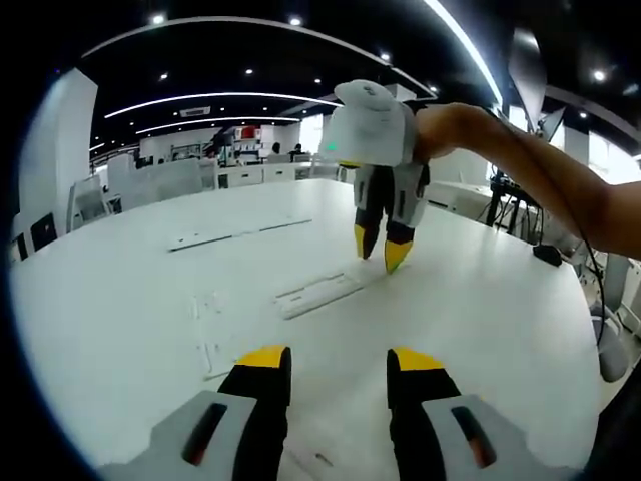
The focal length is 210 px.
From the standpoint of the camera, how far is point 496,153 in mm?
158

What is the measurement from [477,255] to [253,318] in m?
0.372

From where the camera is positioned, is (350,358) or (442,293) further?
(442,293)

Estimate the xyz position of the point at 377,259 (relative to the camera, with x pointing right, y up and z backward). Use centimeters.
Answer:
(5.9, -1.6, -29.8)

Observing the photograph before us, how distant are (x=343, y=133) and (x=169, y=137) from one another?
7.675 meters

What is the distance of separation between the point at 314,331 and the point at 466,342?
0.139 m

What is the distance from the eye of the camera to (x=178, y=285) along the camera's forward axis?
0.205 m

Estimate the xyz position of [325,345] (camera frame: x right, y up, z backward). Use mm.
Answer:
(-8, -78, -157)

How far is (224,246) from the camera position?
0.311 meters

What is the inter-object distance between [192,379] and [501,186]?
85.0 cm

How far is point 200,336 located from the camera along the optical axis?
5.73 inches

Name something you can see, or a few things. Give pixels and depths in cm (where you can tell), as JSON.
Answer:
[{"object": "white strip", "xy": [318, 294], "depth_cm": 21.9}, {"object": "worktop", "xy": [121, 301]}]

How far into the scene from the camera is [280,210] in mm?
505

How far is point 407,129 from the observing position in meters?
0.153

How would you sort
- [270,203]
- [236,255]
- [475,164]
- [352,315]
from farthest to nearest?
[475,164]
[270,203]
[236,255]
[352,315]

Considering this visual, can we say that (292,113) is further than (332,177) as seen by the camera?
Yes

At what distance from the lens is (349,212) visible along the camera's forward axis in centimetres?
51.8

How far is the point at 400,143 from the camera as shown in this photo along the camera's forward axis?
156 millimetres
